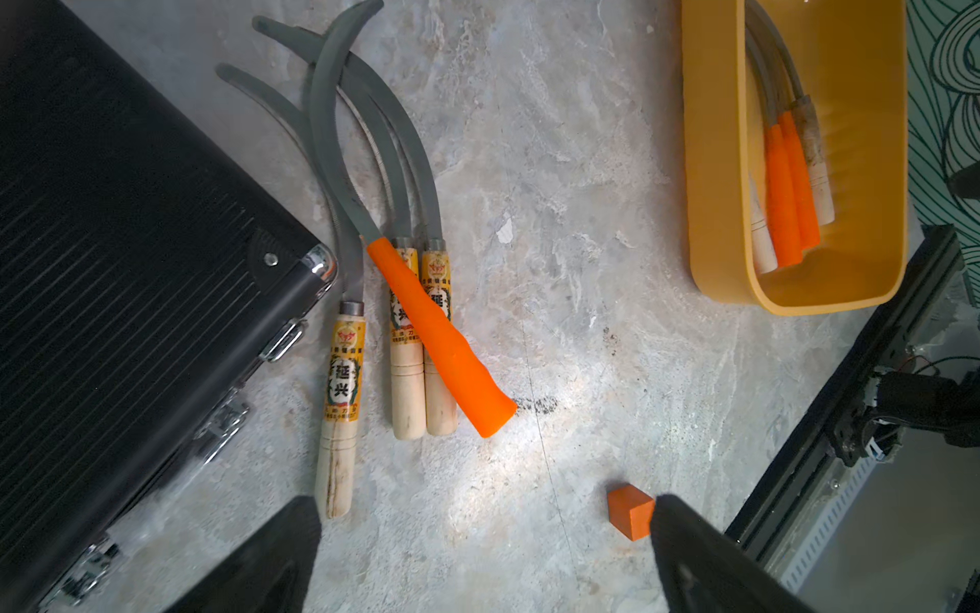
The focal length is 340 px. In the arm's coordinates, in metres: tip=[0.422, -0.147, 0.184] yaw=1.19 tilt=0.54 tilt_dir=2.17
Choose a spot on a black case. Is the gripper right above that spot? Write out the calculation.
Black case: pixel (148, 301)
Spot straight below the gripper: (413, 383)
Error right in the image ~ -0.129 m
Error up in the image ~ 0.055 m
Image right, in the arm's axes = (cos(yaw), sin(yaw)) = (cos(1.19), sin(1.19)) = (0.372, 0.928)
Image up, in the arm's axes = (-sin(yaw), cos(yaw)) = (-0.928, 0.372)
Move = error right * image right + error up * image up = -0.129 * (0.372, 0.928) + 0.055 * (-0.928, 0.372) = (-0.099, -0.099) m
Goal = tip + move = (0.422, -0.147) + (-0.099, -0.099) = (0.323, -0.246) m
Distance to move = sqrt((-0.099)**2 + (-0.099)**2) = 0.140 m
Lined up (within 0.02 m)? 0.140 >= 0.02, so no
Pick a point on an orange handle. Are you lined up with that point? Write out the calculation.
Orange handle: pixel (488, 407)
Spot straight below the gripper: (413, 383)
Error right in the image ~ 0.046 m
Error up in the image ~ -0.013 m
Image right, in the arm's axes = (cos(yaw), sin(yaw)) = (cos(1.19), sin(1.19)) = (0.372, 0.928)
Image up, in the arm's axes = (-sin(yaw), cos(yaw)) = (-0.928, 0.372)
Move = error right * image right + error up * image up = 0.046 * (0.372, 0.928) + (-0.013) * (-0.928, 0.372) = (0.029, 0.038) m
Goal = tip + move = (0.422, -0.147) + (0.029, 0.038) = (0.451, -0.109) m
Distance to move = sqrt(0.029**2 + 0.038**2) = 0.048 m
Lined up (within 0.02 m)? 0.048 >= 0.02, so no
